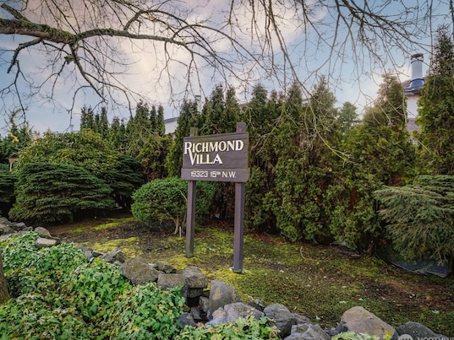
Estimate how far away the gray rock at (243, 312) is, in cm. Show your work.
Opposite edges: (225, 316), (262, 313)
Physical span ~ 23.5 cm
Apparent span = sqrt((262 - 225)**2 + (316 - 313)**2) = 37 px
Focal length ~ 280 px
Distance from the camera = focal length * physical span / apparent span = 280 * 23.5 / 37 = 177.8 cm
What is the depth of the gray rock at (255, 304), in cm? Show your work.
Opposite edges: (248, 299), (264, 307)
Physical span ~ 13.4 cm
Apparent span = sqrt((264 - 248)**2 + (307 - 299)**2) = 18 px
Distance from the camera = focal length * physical span / apparent span = 280 * 13.4 / 18 = 208.4 cm
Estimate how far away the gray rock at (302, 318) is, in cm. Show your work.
Opposite edges: (291, 312), (311, 322)
Physical span ~ 15.1 cm
Apparent span = sqrt((311 - 291)**2 + (322 - 312)**2) = 22 px
Distance from the camera = focal length * physical span / apparent span = 280 * 15.1 / 22 = 192.2 cm
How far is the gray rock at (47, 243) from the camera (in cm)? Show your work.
Opposite edges: (35, 242), (57, 243)
Physical span ~ 27.1 cm
Apparent span = sqrt((57 - 35)**2 + (243 - 242)**2) = 22 px
Distance from the camera = focal length * physical span / apparent span = 280 * 27.1 / 22 = 344.9 cm
